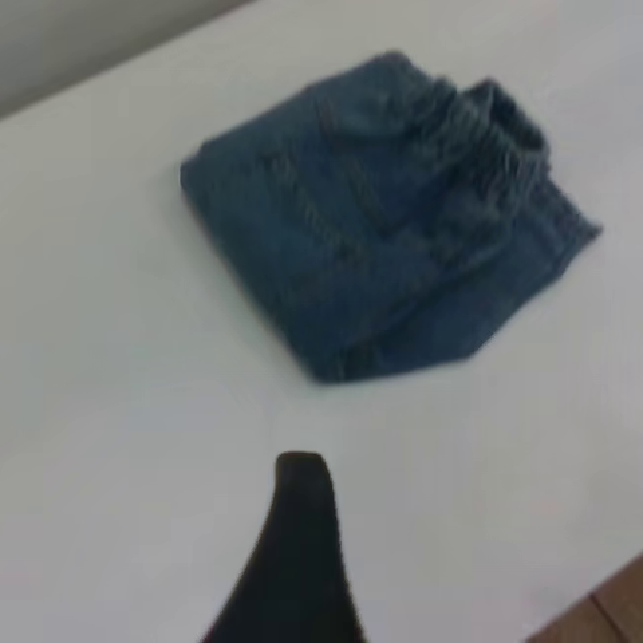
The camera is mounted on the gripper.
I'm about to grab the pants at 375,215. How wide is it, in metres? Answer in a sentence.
From the image, the width of the pants at 375,215 is estimated at 0.250 m.
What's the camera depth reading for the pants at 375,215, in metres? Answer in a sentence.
The camera's distance to the pants at 375,215 comes out to 0.624 m.
